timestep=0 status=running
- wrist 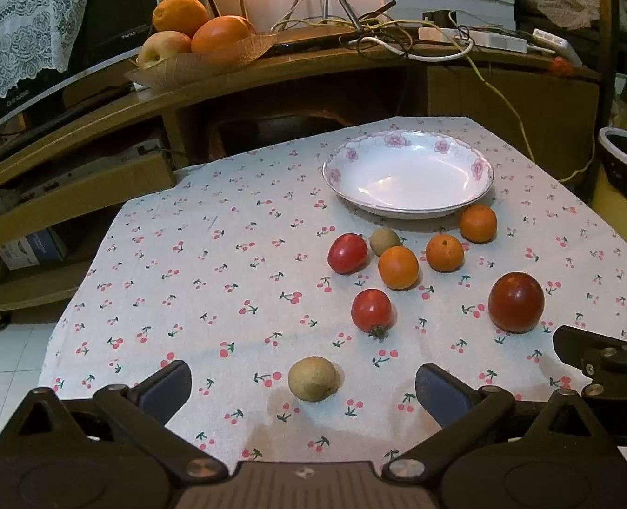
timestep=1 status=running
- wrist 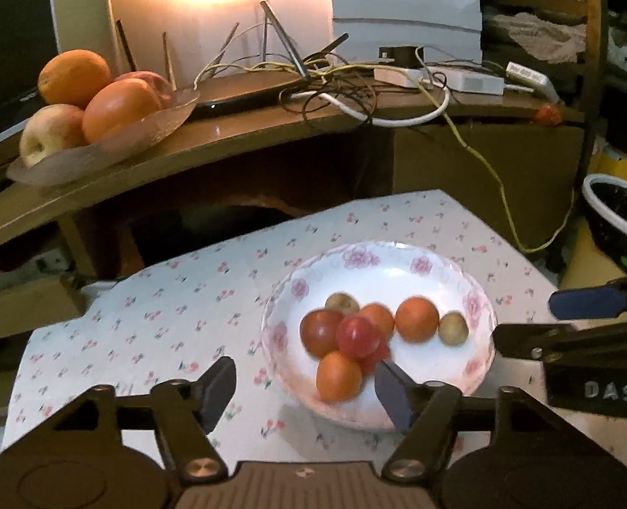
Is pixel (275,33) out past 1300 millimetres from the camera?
nope
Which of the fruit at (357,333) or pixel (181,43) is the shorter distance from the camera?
the fruit at (357,333)
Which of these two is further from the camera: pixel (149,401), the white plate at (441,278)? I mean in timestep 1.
the white plate at (441,278)
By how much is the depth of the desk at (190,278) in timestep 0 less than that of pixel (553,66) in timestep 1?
189 millimetres
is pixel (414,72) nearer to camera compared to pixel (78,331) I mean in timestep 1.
nope
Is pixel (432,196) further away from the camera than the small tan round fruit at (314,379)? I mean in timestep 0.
yep
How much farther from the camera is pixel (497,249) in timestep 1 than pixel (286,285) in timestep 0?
62 millimetres
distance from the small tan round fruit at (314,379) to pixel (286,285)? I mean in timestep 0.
106 millimetres
